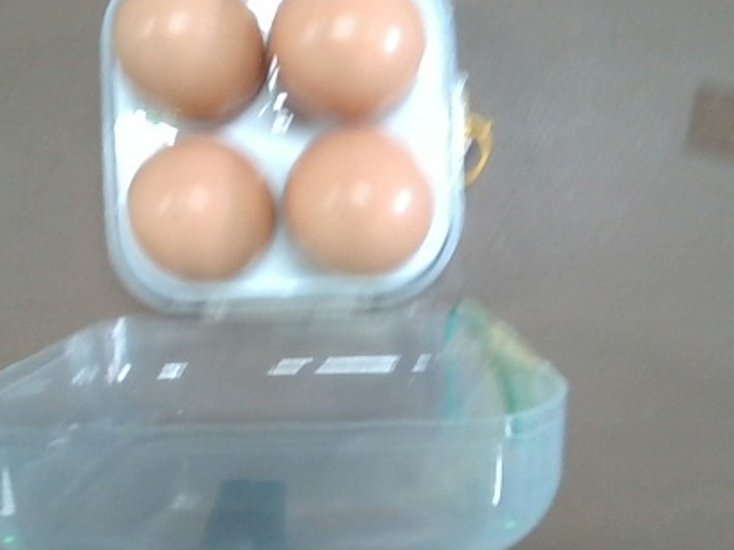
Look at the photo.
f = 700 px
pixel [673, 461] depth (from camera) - 23.2cm.
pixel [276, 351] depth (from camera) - 21.8cm.
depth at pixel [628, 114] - 23.2cm.
